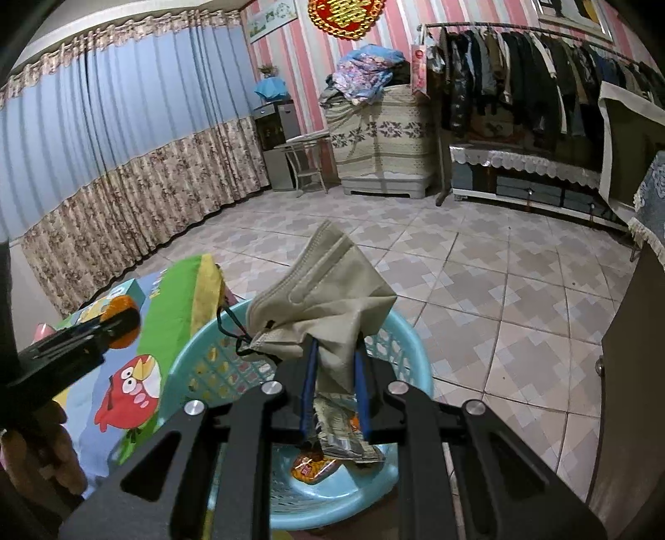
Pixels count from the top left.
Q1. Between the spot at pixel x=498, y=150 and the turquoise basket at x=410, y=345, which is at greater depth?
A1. The farther one is the spot at pixel x=498, y=150.

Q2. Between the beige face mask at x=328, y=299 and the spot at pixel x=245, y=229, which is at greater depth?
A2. The farther one is the spot at pixel x=245, y=229.

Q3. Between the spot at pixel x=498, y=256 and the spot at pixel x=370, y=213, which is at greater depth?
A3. The farther one is the spot at pixel x=370, y=213.

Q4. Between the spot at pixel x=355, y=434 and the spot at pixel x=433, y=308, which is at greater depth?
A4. The farther one is the spot at pixel x=433, y=308.

